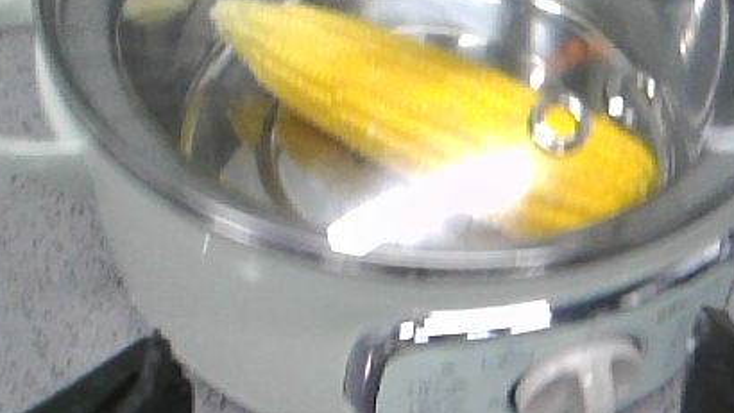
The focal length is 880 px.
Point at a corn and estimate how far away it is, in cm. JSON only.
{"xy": [405, 102], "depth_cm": 29.4}
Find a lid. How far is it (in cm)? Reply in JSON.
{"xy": [532, 63], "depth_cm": 35.5}
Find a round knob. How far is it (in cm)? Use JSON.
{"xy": [571, 392], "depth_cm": 24.1}
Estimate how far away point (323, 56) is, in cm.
30.6
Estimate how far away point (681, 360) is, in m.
0.27
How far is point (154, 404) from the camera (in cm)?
10.0
